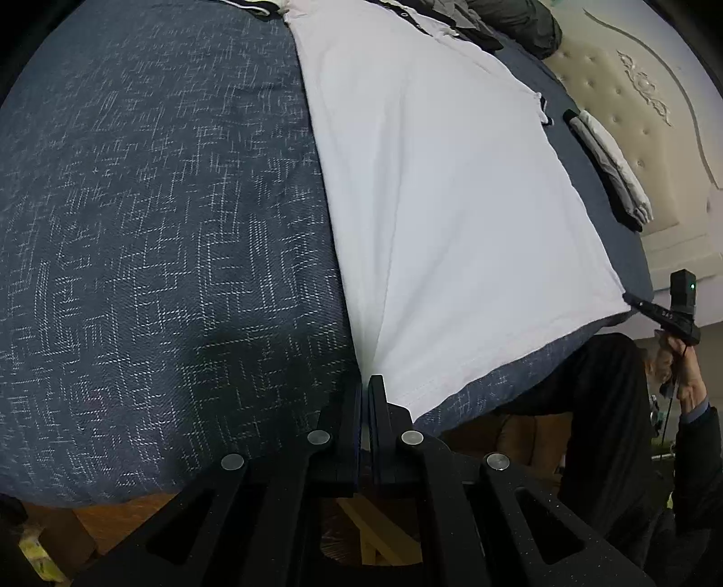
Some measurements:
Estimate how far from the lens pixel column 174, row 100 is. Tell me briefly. 12.5 centimetres, roughly.
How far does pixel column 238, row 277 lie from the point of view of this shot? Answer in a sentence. The depth is 12.9 centimetres.
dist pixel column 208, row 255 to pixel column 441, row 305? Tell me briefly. Approximately 13.5 centimetres.
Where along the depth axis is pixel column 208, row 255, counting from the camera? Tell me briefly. Approximately 12.5 centimetres.
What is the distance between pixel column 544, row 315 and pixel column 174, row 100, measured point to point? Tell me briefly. Approximately 35.9 centimetres.
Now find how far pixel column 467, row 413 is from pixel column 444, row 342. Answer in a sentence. That's roughly 5.3 centimetres.
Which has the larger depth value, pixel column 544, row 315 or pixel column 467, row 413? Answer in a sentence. Pixel column 544, row 315 is farther.
